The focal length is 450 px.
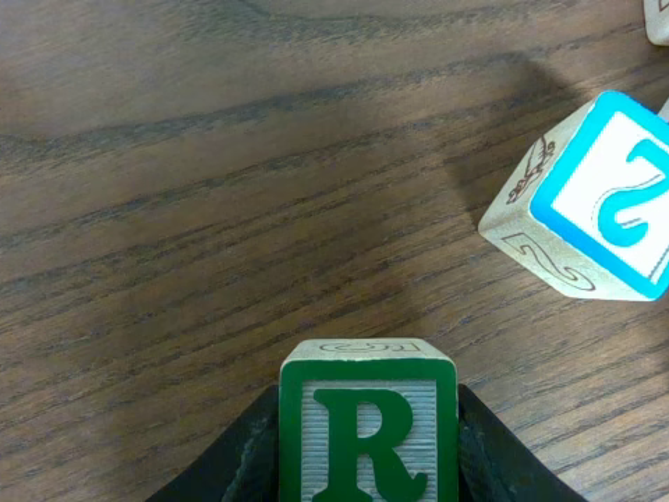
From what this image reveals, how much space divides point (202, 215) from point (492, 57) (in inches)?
3.25

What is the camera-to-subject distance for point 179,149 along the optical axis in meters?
0.11

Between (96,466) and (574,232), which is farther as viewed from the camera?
(96,466)

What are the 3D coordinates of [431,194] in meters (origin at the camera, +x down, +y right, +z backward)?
(-0.014, 0.024, -0.110)

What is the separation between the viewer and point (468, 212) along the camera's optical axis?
11.0 cm

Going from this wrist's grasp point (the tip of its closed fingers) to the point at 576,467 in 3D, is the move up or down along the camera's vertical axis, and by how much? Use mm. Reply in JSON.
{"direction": "down", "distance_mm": 18}

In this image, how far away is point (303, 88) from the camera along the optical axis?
113 mm

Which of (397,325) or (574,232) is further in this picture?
(397,325)

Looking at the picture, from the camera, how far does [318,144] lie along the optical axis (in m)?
0.11

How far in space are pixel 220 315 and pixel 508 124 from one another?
0.277ft

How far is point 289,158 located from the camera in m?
0.11

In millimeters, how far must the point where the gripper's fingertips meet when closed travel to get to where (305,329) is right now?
23

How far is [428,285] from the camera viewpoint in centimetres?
10.8

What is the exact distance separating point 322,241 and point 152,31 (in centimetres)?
6.8

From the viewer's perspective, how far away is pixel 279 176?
111 millimetres

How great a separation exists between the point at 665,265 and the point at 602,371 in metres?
0.04

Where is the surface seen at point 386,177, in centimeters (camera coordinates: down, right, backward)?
(-1.8, 1.3, -11.0)

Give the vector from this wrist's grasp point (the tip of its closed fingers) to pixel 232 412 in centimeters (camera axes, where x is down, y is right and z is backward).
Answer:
(0.3, -2.8, -1.1)

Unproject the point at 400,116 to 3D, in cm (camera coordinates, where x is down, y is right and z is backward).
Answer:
(-3.3, 1.7, -11.2)

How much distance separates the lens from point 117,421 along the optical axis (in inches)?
4.18

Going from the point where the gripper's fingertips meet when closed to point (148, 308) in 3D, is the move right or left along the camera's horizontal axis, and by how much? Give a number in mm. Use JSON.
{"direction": "left", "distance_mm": 48}

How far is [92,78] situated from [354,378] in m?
0.10

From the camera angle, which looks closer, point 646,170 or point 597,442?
point 646,170

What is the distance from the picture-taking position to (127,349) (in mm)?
108

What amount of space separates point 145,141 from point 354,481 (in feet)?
0.29
